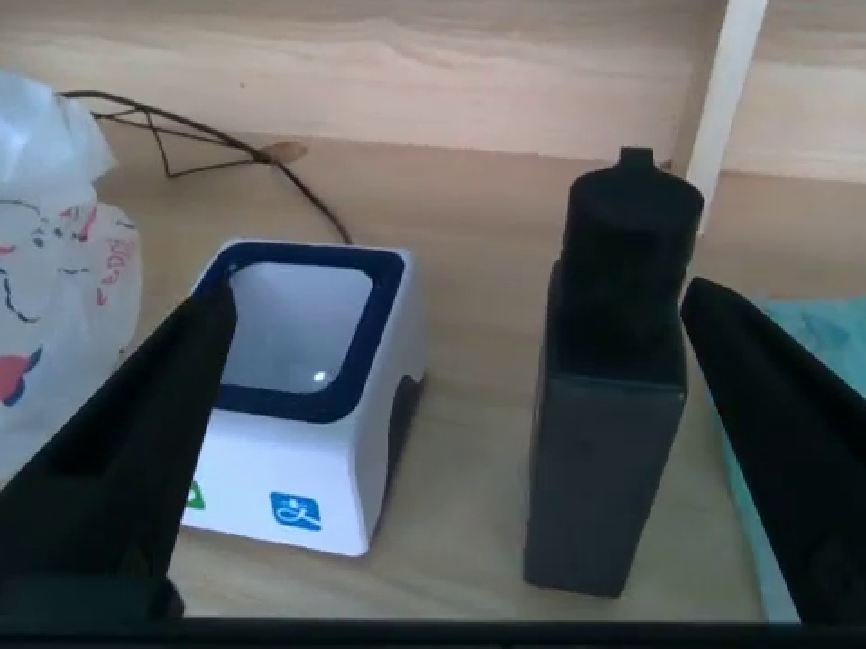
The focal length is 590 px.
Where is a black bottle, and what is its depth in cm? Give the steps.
Location: (612, 370)
Endpoints: (542, 362), (685, 379)
Span in pixels = √((685 − 542)² + (379 − 362)²) = 144 px
Actual span ≈ 3.4 cm
Depth = focal length × actual span / span in pixels = 590 × 3.4 / 144 = 13.9 cm
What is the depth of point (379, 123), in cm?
49.8
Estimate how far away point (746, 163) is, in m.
0.42
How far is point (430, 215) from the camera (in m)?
0.43
